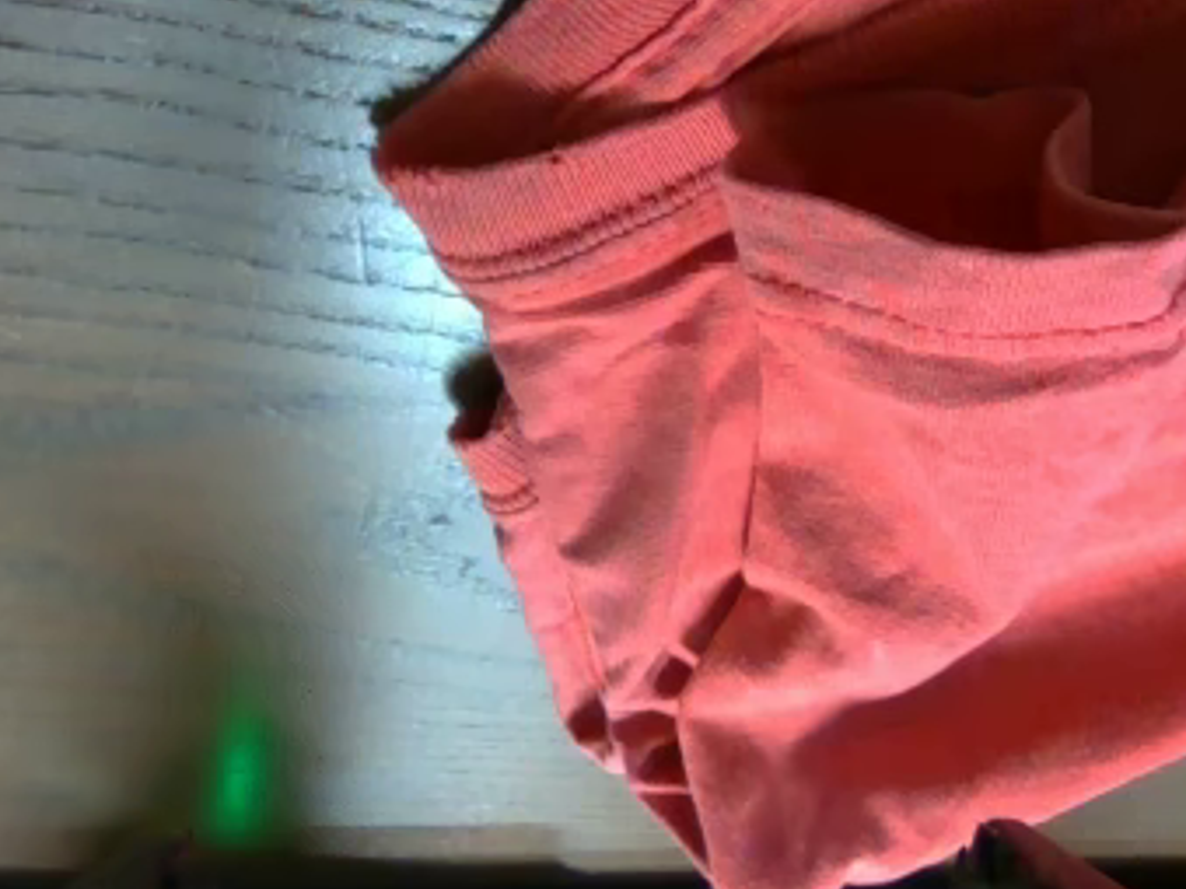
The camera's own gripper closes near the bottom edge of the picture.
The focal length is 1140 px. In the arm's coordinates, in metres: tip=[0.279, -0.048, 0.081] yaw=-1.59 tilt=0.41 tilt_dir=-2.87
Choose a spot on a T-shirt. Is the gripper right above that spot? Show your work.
T-shirt: pixel (1107, 376)
Spot straight below the gripper: (508, 265)
Offset right in the picture ≈ 0.073 m
Offset up in the picture ≈ -0.003 m
Picture right, in the arm's axes = (cos(yaw), sin(yaw)) = (cos(-1.59), sin(-1.59)) = (-0.019, -1.000)
Picture up, in the arm's axes = (-sin(yaw), cos(yaw)) = (1.000, -0.019)
Move = offset right · picture right + offset up · picture up = 0.073 · (-0.019, -1.000) + (-0.003) · (1.000, -0.019) = (-0.004, -0.073) m
Target = tip + move = (0.279, -0.048) + (-0.004, -0.073) = (0.275, -0.121) m
Length of the move = √((-0.004)² + (-0.073)²) = 0.073 m
Lined up (within 0.02 m)? 0.073 ≥ 0.02, so no
